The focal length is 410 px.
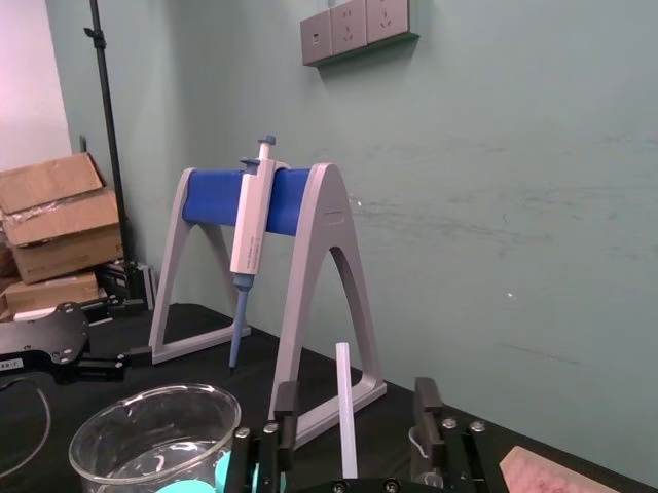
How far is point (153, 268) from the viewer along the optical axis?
1.653 meters

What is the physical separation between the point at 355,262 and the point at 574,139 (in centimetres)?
37.4

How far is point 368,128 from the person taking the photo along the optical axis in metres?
0.786

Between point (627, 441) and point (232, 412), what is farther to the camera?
point (627, 441)

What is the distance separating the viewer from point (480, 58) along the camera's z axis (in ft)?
2.023

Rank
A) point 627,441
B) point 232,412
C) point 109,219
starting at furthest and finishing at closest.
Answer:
point 109,219 > point 627,441 > point 232,412

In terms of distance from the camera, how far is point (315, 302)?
97.2 centimetres

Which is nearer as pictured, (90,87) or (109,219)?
(109,219)

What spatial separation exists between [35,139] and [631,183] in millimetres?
2559

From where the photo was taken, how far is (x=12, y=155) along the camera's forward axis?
205.4cm

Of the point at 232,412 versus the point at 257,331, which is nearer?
the point at 232,412

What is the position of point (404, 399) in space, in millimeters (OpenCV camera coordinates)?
(84, 171, 472)

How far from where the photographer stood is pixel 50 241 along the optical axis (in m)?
1.546

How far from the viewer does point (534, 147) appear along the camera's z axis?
588 millimetres

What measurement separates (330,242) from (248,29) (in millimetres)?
821

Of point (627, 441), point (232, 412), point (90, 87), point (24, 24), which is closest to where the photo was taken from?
point (232, 412)

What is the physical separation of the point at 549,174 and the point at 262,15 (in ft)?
2.424

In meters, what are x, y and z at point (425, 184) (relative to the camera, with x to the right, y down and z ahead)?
(0.164, -0.123, 0.723)

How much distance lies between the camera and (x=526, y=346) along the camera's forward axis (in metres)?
0.646

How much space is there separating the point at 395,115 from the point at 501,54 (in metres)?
0.202

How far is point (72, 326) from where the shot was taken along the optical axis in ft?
1.208

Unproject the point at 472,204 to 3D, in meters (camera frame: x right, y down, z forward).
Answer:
(0.230, -0.080, 0.669)

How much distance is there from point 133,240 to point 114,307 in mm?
1499
